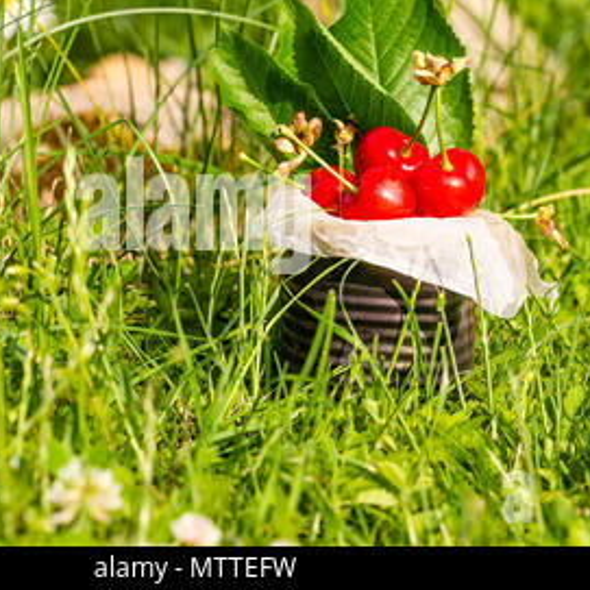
### Guess how far point (501, 336) is from the lens. (Unit: cm) Number only.
56.2

### Estimate depth: the red cherry at (382, 197). (Unit: cm) Number only.
50.9

### How far into the scene is the cluster of cherries at (401, 181), counting from the camera, in cm? Number only.
51.7

### Quick one: depth of the green leaf at (392, 44), in cm? Number only.
54.5

### I want the one farther from the camera, the white paper wrapping at (416, 249) or point (586, 284).
point (586, 284)

### Of the two, the dark metal can at (377, 323) and point (527, 127), which one is farther back?
point (527, 127)

